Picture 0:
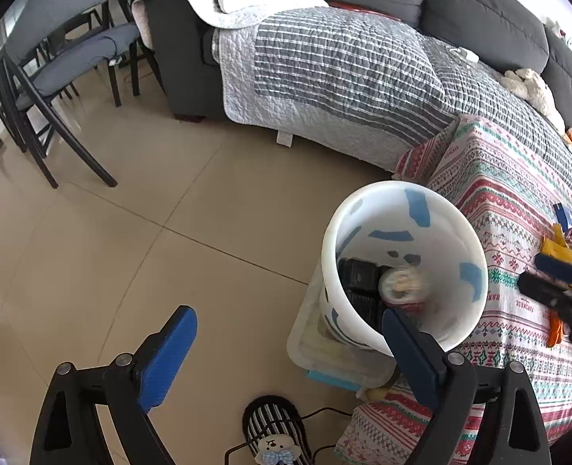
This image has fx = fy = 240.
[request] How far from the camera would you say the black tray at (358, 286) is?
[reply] 13.1 inches.
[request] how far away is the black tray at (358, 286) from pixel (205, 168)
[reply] 19.9 inches.
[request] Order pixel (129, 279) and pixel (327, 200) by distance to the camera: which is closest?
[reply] Pixel (129, 279).
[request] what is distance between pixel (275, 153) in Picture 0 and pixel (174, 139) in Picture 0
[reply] 13.4 inches.
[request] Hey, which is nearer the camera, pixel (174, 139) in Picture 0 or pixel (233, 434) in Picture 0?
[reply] Pixel (233, 434) in Picture 0.
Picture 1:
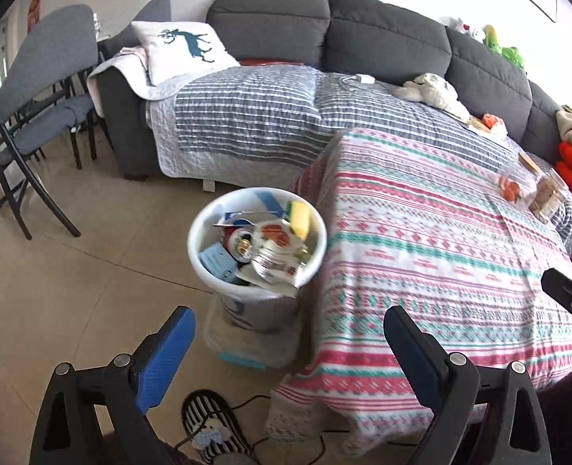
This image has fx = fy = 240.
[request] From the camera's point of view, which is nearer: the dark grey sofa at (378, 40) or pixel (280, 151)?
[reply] Pixel (280, 151).
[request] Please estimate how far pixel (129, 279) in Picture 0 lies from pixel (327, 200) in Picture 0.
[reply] 20.1 inches.
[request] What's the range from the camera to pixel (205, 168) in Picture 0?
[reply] 24.7 inches.
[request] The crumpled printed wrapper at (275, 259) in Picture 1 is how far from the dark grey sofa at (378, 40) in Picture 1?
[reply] 41.2 inches.
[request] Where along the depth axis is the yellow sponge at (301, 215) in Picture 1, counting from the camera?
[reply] 12.8 inches.
